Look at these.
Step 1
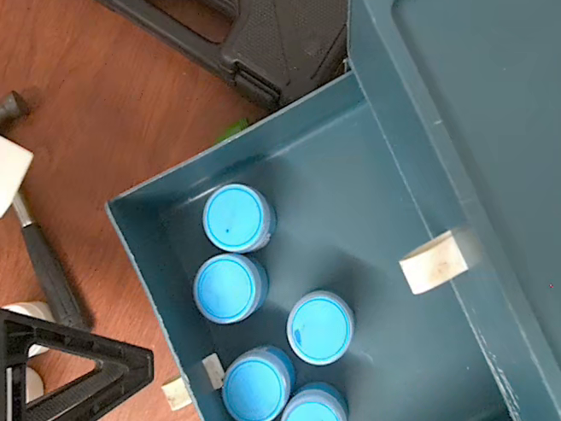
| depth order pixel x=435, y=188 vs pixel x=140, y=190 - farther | Pixel x=140, y=190 |
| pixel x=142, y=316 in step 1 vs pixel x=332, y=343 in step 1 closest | Pixel x=332, y=343 in step 1 |
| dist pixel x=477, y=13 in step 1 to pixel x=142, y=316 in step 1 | 0.304 m |
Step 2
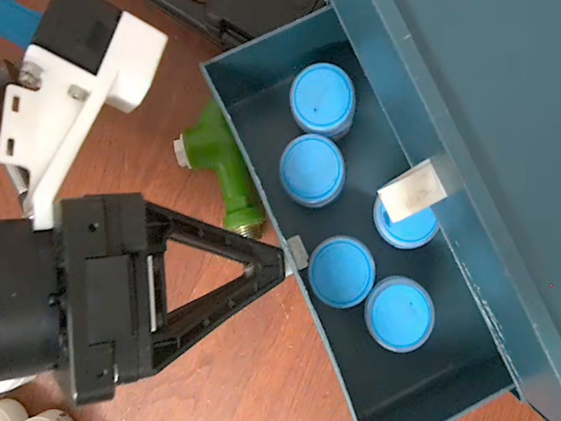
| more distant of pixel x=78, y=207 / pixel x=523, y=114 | Pixel x=78, y=207 |
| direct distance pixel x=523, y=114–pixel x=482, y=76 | 0.017 m |
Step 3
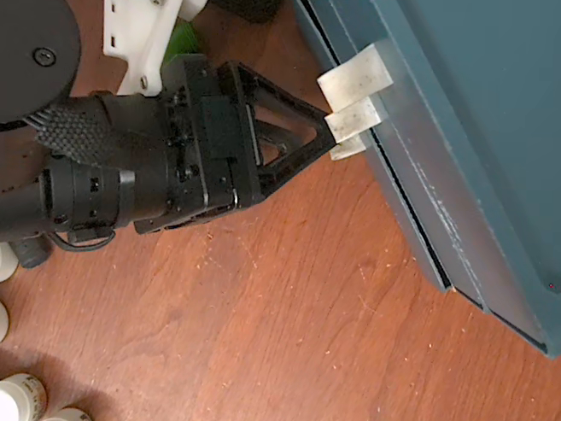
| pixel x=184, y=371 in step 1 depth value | 0.285 m |
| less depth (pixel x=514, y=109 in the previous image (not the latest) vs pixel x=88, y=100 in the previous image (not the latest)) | Pixel x=514, y=109 in the previous image (not the latest) |
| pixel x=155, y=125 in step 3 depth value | 0.269 m |
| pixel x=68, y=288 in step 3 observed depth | 0.401 m |
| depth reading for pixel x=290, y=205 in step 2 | 0.326 m |
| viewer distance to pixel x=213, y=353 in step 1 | 0.323 m |
